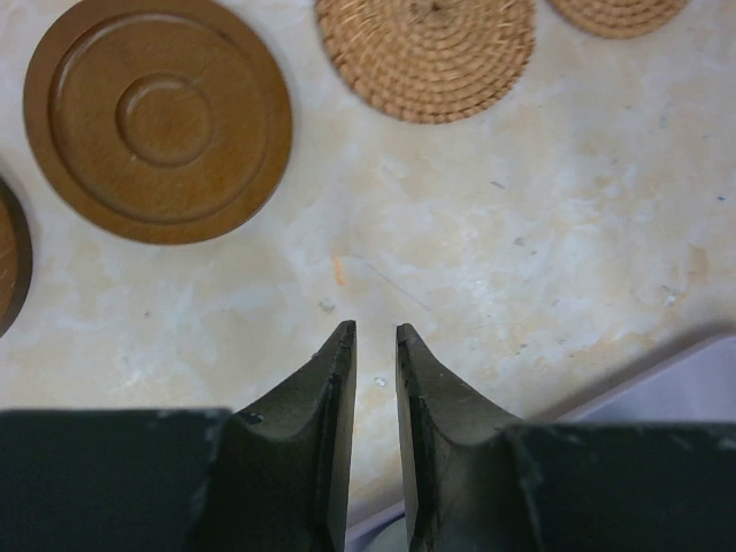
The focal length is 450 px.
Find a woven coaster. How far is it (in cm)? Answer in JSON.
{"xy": [604, 17], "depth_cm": 22.4}
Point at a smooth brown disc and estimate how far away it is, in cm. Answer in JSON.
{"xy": [16, 253], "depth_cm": 18.7}
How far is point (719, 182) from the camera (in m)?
0.247
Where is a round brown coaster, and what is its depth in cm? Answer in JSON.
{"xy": [159, 112], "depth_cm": 19.4}
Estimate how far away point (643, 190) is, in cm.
24.0
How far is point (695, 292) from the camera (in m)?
0.250
